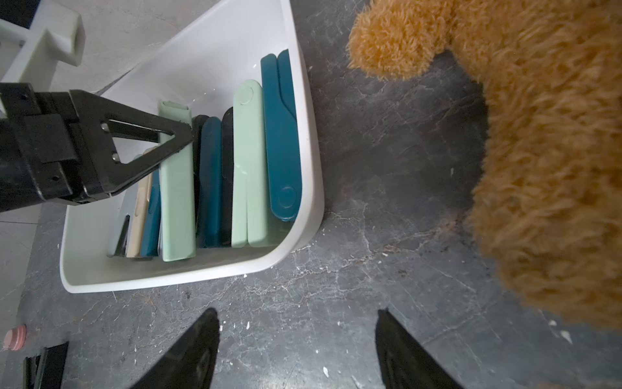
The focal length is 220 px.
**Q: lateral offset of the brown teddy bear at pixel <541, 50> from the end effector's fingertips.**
right 0.110 m

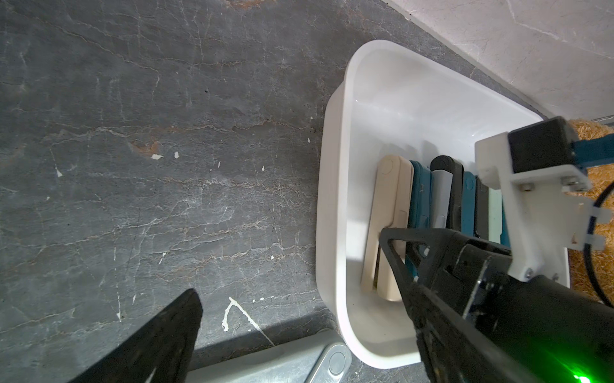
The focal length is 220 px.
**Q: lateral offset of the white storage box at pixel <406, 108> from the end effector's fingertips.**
right 0.125 m

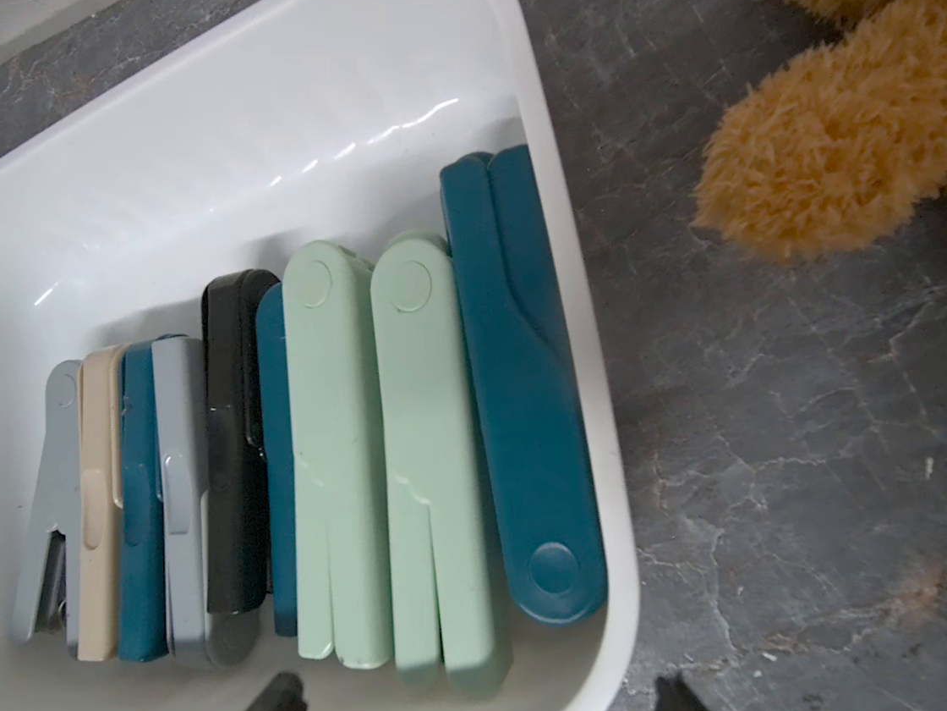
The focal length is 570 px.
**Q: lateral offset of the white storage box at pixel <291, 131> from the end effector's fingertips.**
left 0.088 m

